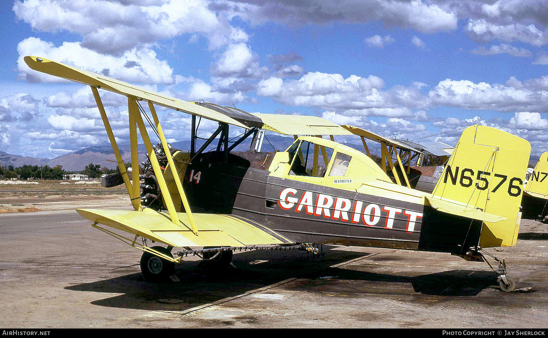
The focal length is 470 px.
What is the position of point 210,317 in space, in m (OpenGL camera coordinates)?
(-0.82, -1.92, -6.11)

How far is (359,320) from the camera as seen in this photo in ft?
19.5

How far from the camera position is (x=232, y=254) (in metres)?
11.2

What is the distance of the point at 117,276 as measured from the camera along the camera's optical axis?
8906mm

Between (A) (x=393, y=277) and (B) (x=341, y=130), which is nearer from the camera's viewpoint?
(A) (x=393, y=277)

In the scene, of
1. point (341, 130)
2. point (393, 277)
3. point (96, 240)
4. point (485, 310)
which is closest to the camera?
point (485, 310)

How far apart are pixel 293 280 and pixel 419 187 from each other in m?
10.3

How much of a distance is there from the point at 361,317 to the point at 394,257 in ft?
20.7

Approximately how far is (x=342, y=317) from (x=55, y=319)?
3.58m

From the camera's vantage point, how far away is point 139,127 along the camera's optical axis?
24.5 ft

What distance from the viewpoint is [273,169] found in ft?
29.3

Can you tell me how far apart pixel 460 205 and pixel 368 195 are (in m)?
1.52

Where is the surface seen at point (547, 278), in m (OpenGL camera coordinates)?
(5.09, -2.05, -8.81)

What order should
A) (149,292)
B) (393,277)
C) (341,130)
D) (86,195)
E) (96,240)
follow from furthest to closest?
(86,195), (96,240), (341,130), (393,277), (149,292)

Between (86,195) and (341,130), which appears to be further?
(86,195)

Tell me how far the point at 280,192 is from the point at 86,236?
31.5 feet

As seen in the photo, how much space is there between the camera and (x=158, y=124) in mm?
7344

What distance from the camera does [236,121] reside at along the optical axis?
8734mm

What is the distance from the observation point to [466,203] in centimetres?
781

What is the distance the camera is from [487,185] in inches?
301

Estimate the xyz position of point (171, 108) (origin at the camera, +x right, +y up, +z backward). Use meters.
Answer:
(-1.67, 0.99, -7.71)

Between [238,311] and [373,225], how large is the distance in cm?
298

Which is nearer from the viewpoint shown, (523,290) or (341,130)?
(523,290)
